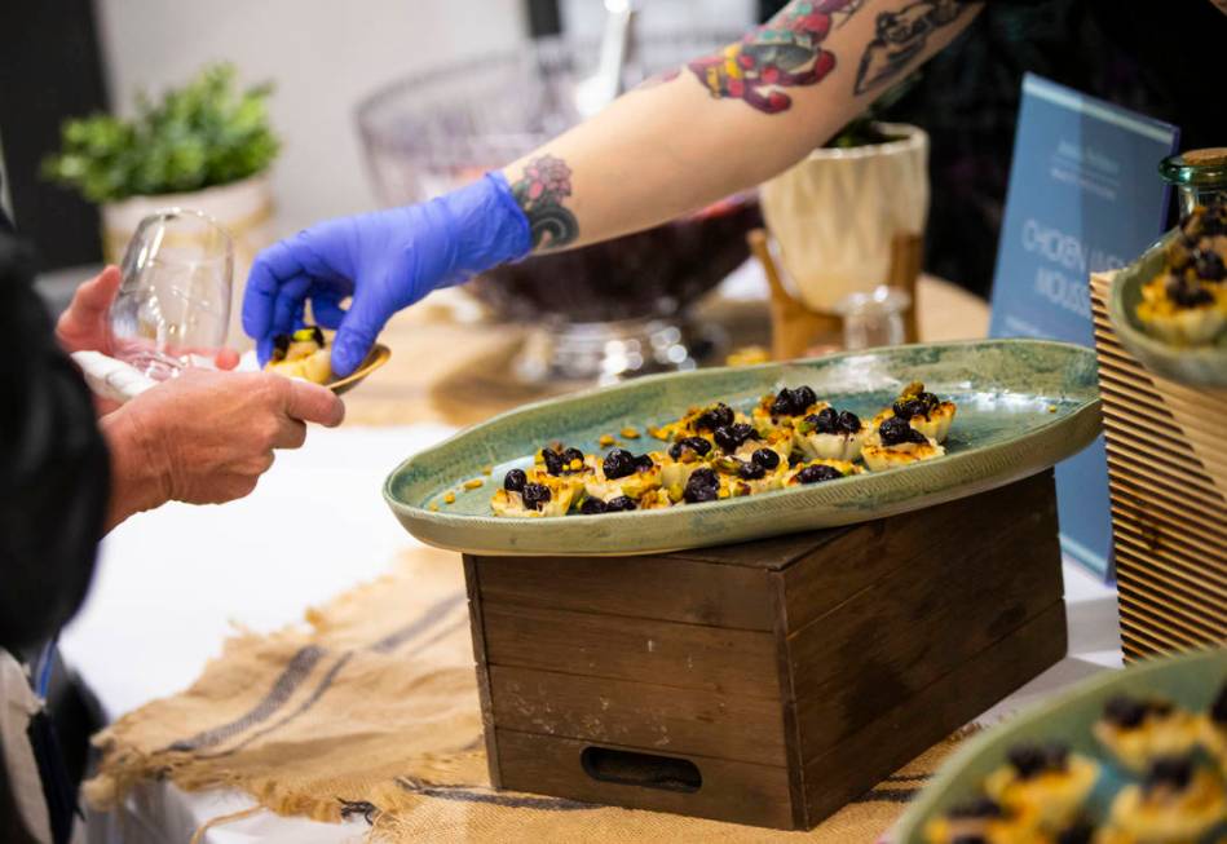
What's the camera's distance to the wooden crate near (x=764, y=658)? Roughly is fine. 140 centimeters.
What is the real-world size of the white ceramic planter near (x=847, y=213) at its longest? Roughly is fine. 15 centimeters.
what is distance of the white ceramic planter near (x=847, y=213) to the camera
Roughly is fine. 195 centimeters.
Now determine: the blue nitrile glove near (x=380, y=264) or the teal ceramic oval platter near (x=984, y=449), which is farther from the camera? The blue nitrile glove.
